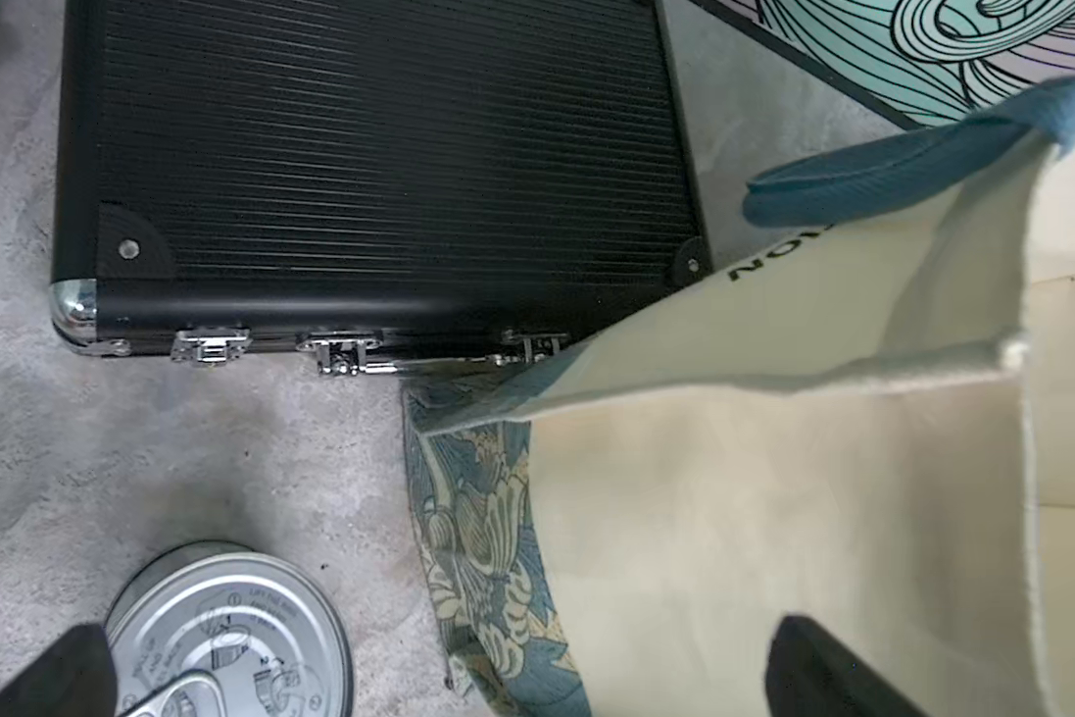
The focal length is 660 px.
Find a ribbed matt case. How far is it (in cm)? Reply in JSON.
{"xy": [375, 104], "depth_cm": 27.7}
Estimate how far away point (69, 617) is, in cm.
23.8
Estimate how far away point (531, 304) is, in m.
0.285
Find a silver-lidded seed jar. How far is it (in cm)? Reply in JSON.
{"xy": [243, 677], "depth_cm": 18.8}
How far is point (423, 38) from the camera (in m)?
0.296
